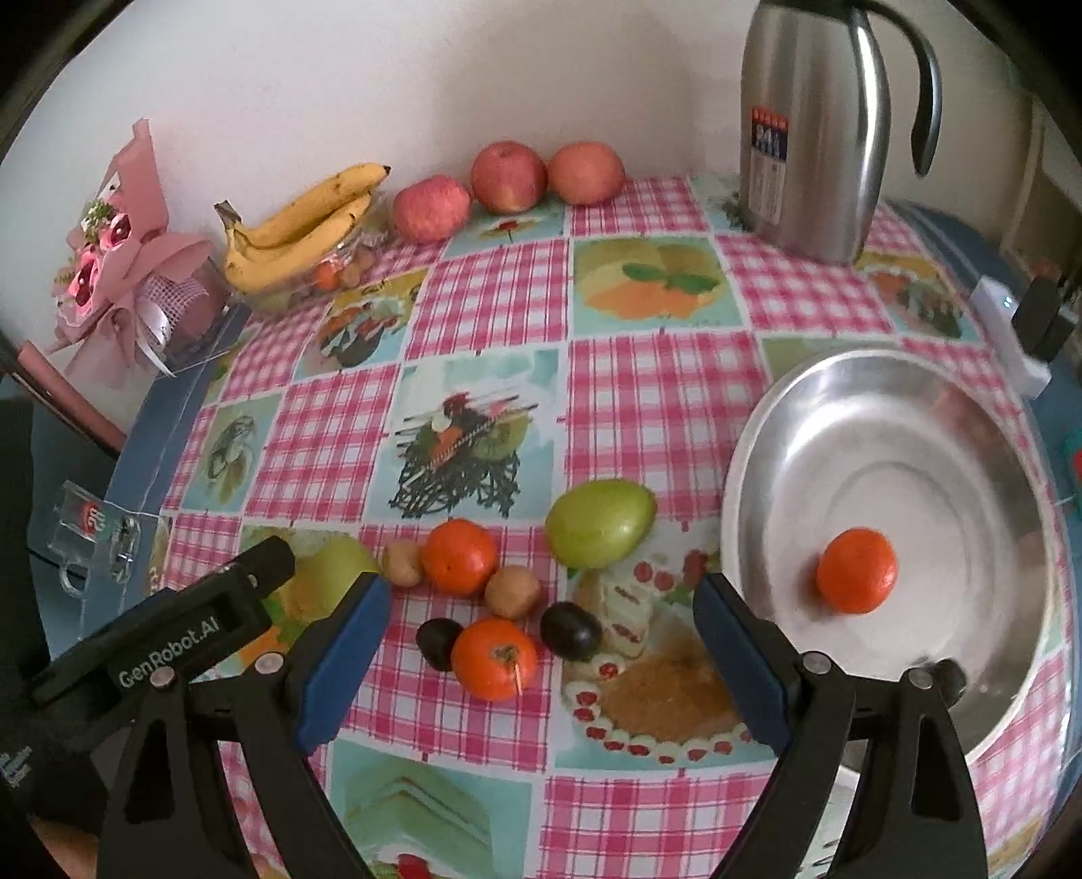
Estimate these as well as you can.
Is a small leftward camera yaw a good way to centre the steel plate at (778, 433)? no
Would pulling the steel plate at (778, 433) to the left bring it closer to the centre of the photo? yes
